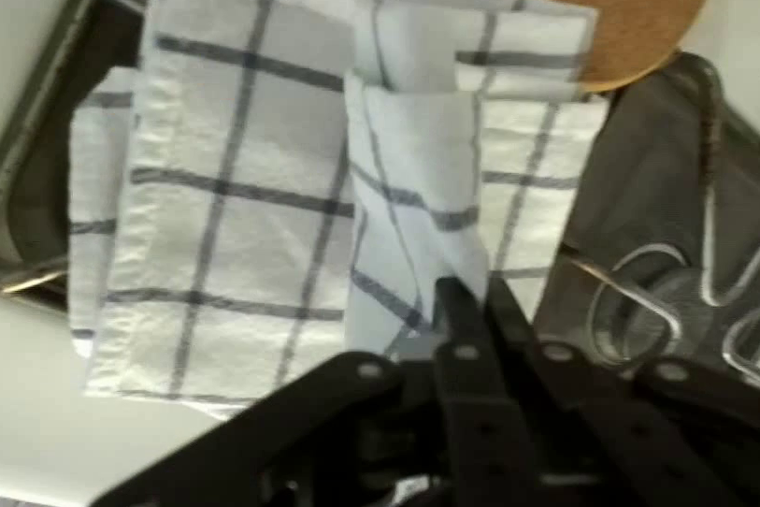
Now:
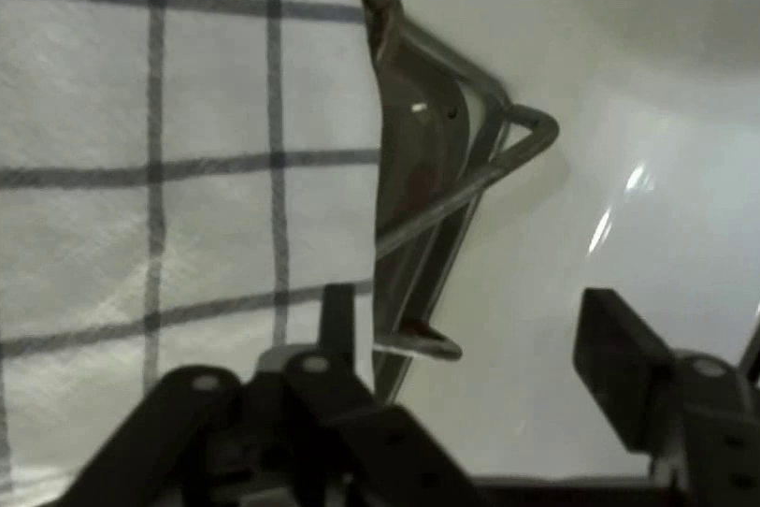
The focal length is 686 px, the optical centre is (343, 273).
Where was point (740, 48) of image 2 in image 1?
out of view
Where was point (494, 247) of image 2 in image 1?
out of view
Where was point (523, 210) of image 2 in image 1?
out of view
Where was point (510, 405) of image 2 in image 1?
out of view
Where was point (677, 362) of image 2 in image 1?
on the gripper
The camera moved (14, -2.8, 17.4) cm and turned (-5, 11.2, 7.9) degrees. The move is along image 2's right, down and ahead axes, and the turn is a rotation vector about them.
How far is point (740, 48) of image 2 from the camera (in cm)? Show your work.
Same point in image 1: out of view, so can't triangulate
Depth ≈ 28.7 cm
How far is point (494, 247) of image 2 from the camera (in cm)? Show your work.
Same point in image 1: out of view, so can't triangulate
Depth ≈ 32.1 cm
